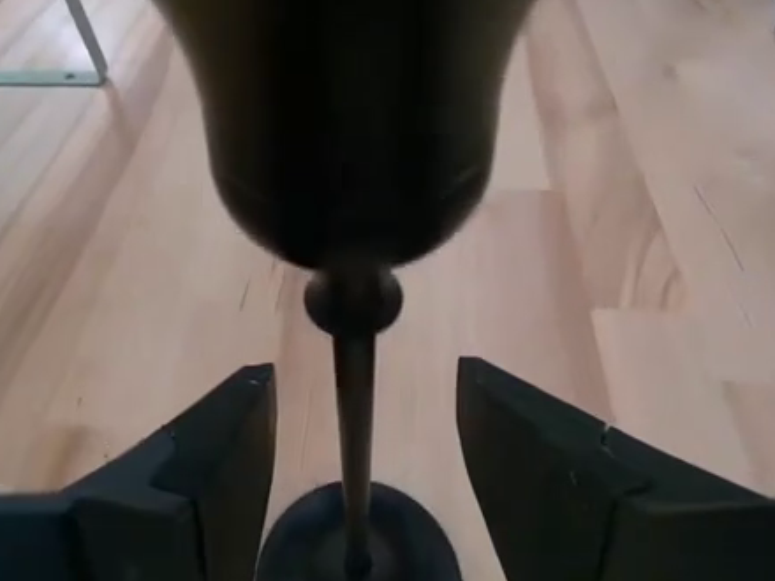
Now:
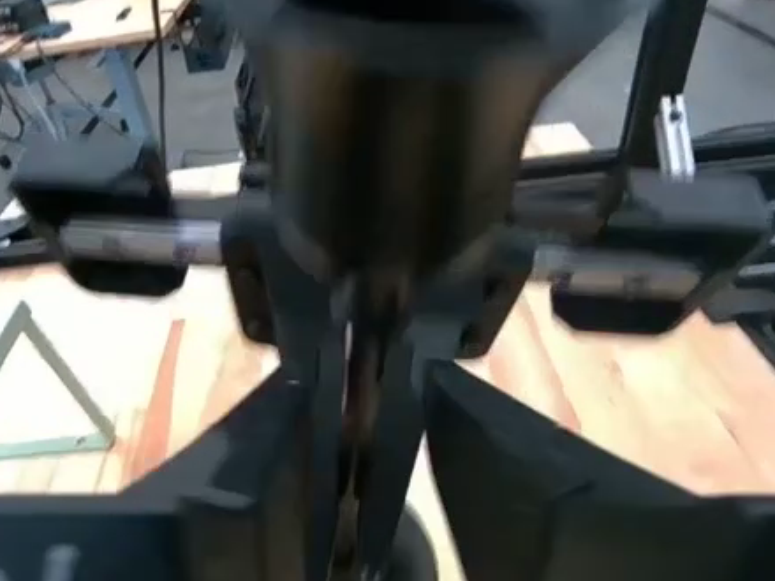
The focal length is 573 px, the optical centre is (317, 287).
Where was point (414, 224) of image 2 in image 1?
moved
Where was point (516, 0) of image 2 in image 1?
moved
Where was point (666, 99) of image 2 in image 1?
out of view
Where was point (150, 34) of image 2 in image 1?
out of view
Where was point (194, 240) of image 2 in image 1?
out of view
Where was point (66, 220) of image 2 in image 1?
moved
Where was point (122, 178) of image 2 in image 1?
moved
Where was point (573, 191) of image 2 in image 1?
out of view
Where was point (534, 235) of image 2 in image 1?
out of view
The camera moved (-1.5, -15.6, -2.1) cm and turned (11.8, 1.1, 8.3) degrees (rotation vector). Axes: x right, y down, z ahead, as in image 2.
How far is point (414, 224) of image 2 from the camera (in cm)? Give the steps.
Match in image 1: it moved, so can't triangulate
Depth by eye ≈ 7.4 cm
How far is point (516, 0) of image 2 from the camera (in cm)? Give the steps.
Match in image 1: it moved, so can't triangulate
Depth by eye ≈ 5.9 cm
